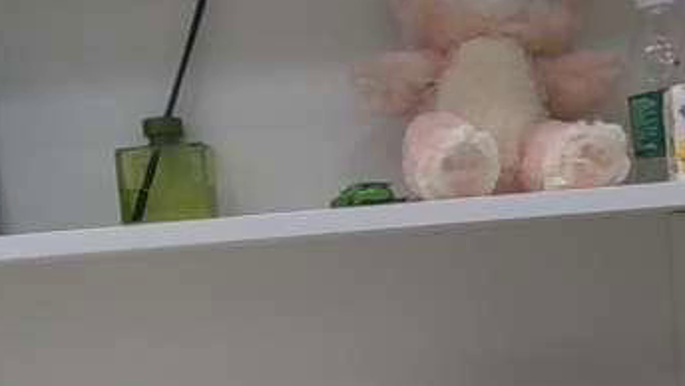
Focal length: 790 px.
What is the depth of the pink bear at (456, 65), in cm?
72.3
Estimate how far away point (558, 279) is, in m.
0.82
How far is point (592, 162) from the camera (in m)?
0.62
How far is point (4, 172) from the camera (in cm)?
81.4
